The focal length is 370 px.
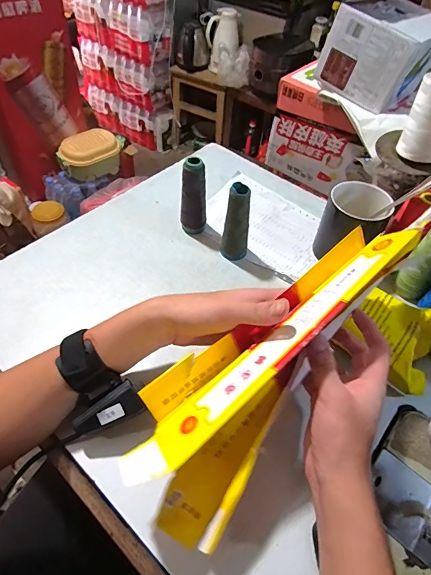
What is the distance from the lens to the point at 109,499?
32.5 centimetres

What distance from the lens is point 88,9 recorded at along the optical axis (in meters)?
1.929

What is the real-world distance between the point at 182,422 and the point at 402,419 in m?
0.246

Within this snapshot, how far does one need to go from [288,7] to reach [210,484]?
2125mm

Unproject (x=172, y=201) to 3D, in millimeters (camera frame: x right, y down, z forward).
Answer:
(-69, -138, 587)

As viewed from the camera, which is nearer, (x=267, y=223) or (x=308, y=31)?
(x=267, y=223)

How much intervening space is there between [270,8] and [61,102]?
1.161 meters

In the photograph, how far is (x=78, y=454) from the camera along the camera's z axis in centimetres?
34.8

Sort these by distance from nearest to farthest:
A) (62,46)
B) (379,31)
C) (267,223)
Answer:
(267,223) → (379,31) → (62,46)

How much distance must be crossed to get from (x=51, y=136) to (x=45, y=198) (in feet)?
0.855

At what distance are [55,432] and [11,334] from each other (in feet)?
0.472

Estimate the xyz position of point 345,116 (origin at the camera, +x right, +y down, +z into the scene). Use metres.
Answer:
(0.289, -0.379, 0.817)

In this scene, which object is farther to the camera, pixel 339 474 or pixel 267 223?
pixel 267 223

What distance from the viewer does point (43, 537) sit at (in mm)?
482

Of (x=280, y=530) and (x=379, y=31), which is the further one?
(x=379, y=31)

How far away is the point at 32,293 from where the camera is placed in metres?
0.462

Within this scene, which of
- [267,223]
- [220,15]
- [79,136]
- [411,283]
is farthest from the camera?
[220,15]

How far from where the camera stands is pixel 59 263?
495 millimetres

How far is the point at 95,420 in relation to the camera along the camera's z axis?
1.096 ft

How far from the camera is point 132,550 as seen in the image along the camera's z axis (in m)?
0.315

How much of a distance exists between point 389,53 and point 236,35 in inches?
57.33

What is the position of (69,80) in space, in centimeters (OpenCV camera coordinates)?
(-54.9, -77.8, 138.1)

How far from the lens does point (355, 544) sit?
256mm
